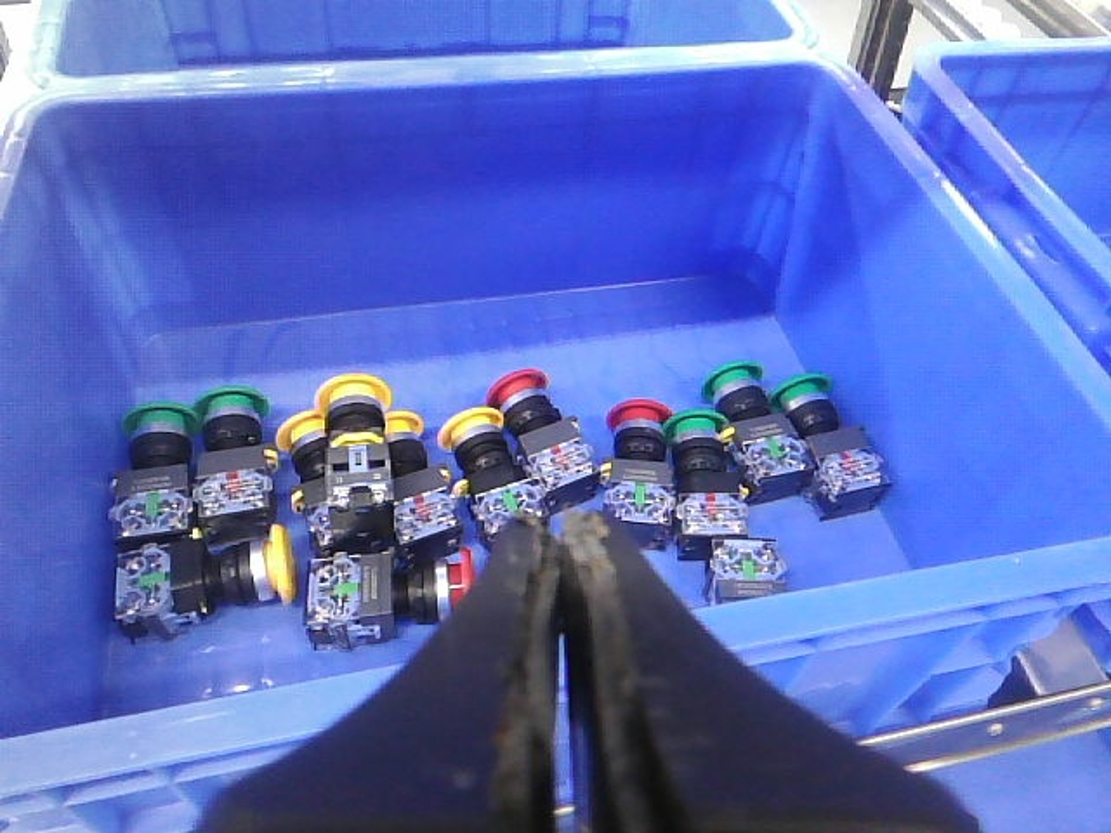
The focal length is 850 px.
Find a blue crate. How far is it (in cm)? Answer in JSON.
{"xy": [87, 39], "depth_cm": 48.7}
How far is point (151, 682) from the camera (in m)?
0.384
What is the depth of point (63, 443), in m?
0.375
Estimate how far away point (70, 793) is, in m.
0.235
